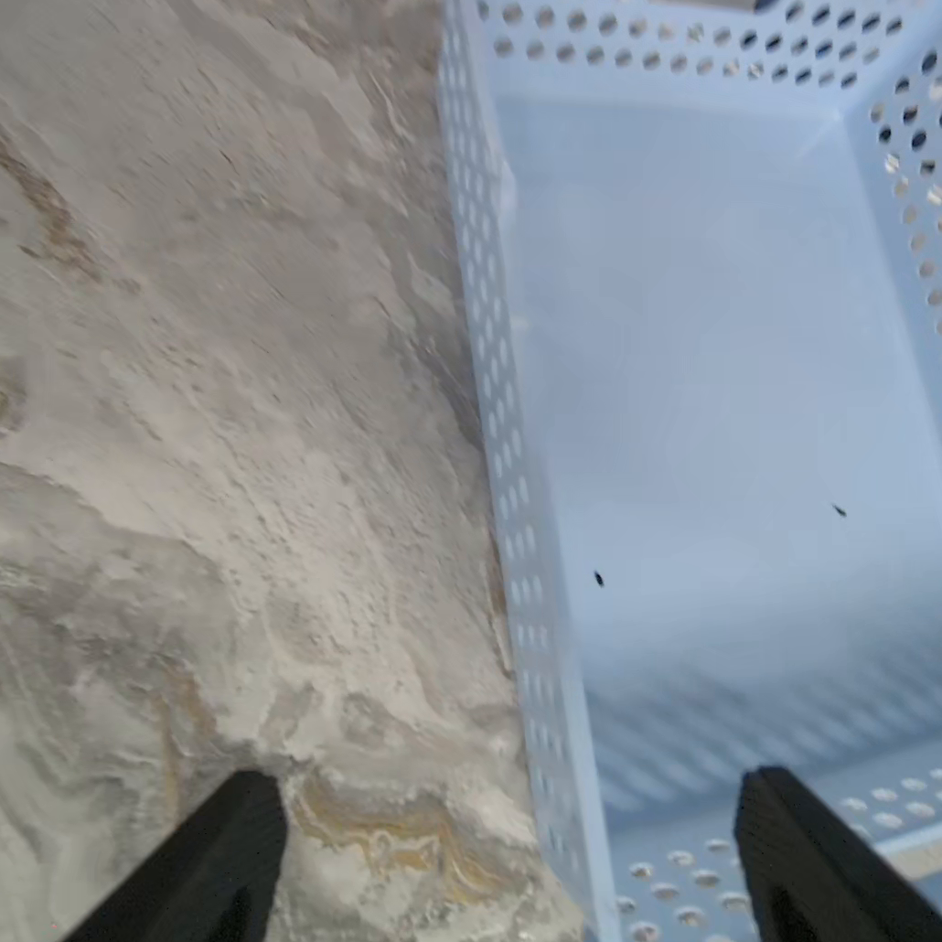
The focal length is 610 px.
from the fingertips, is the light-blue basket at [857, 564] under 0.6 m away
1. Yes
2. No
1
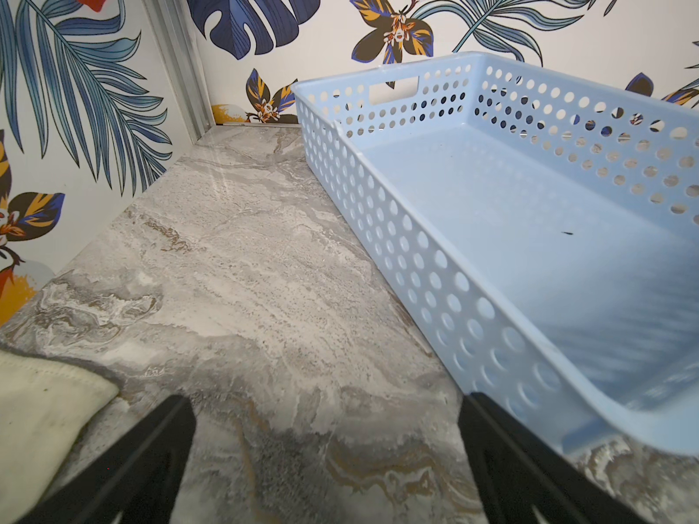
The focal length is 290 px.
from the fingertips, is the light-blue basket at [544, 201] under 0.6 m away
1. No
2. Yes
2
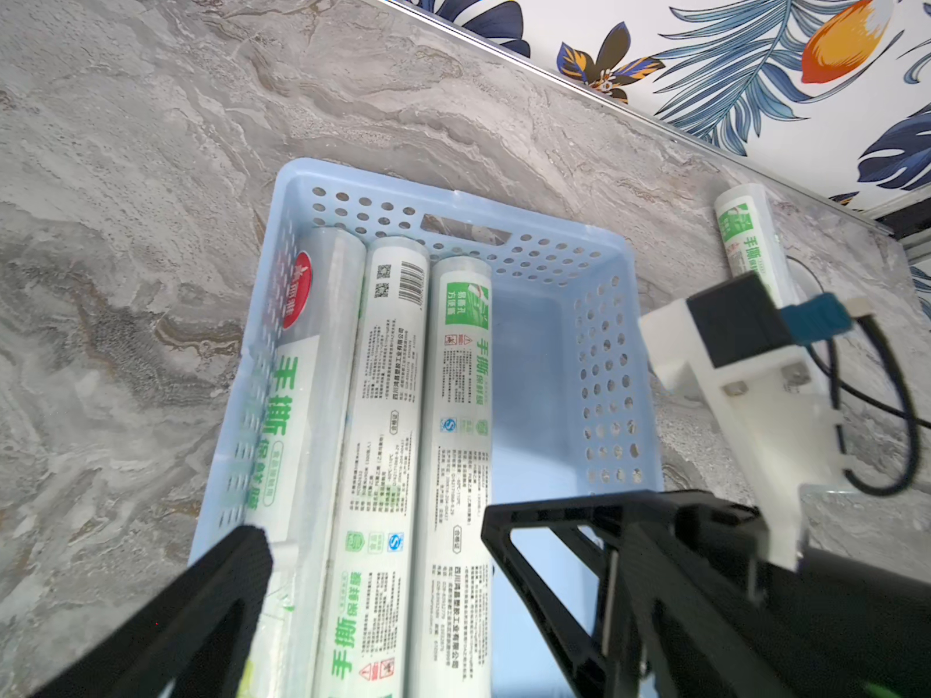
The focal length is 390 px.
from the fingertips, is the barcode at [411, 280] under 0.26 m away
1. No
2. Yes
2
